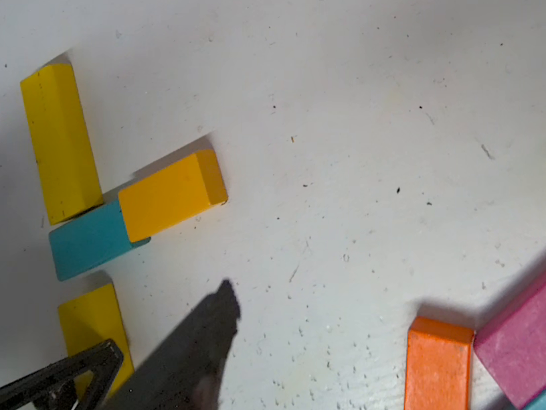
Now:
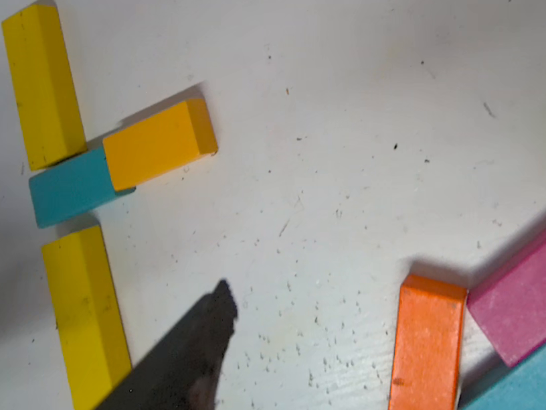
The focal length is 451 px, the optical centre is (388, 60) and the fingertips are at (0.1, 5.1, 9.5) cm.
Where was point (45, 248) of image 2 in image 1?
[61, 308]
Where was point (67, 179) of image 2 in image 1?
[85, 232]
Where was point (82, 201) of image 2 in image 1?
[100, 254]
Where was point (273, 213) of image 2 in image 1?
[283, 259]
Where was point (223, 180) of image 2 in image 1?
[234, 228]
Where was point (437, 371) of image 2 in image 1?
out of view
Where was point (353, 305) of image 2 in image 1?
[364, 349]
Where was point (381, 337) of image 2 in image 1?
[392, 380]
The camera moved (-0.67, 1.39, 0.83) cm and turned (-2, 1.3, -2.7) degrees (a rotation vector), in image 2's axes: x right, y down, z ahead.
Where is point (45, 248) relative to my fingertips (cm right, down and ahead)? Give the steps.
Same point in image 1: (61, 308)
Lens distortion: small, but non-square pixels can throw off triangulation
Depth by eye ~ 25.6 cm
Right of the camera ~ -19.6 cm
Down from the camera ~ 10.0 cm
Offset = (right, down, depth) - fingertips = (-19.6, 10.0, 25.6) - (0.1, 5.1, 9.5) = (-19.7, 4.9, 16.1) cm
Is that point where the fingertips would close? no
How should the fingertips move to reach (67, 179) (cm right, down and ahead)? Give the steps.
Same point in image 1: (85, 232)
Lens distortion: small, but non-square pixels can throw off triangulation
Depth by eye ~ 25.4 cm
Right of the camera ~ -18.1 cm
Down from the camera ~ 6.3 cm
Offset = (right, down, depth) - fingertips = (-18.1, 6.3, 25.4) - (0.1, 5.1, 9.5) = (-18.2, 1.2, 15.9) cm
Is that point where the fingertips would close? no
